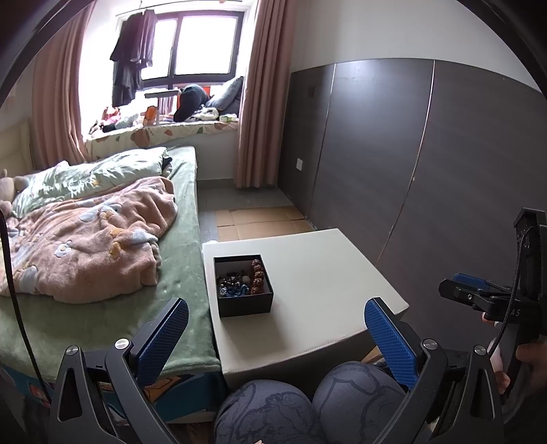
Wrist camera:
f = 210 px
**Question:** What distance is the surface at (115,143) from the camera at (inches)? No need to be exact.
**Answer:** approximately 52 in

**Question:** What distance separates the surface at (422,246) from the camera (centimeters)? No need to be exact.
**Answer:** approximately 70 cm

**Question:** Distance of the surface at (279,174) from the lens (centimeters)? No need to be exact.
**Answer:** approximately 204 cm

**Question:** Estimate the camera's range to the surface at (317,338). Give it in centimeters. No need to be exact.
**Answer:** approximately 35 cm

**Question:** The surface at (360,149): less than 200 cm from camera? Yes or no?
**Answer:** yes

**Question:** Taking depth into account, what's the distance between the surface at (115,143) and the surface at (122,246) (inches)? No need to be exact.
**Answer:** approximately 65 in

